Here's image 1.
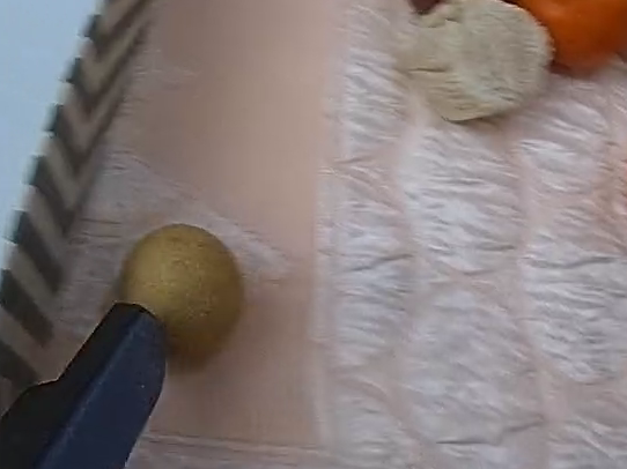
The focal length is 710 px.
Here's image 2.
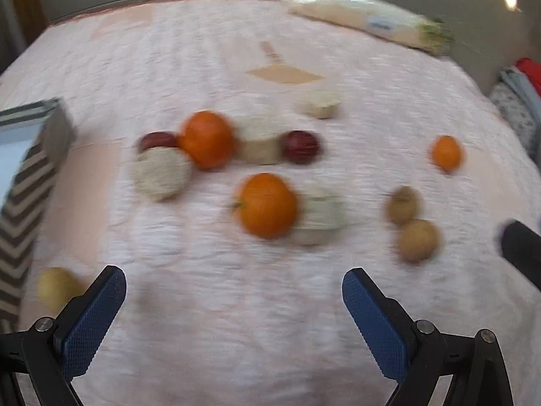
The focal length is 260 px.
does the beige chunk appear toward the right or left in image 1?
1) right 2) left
1) right
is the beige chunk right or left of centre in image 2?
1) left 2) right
1) left
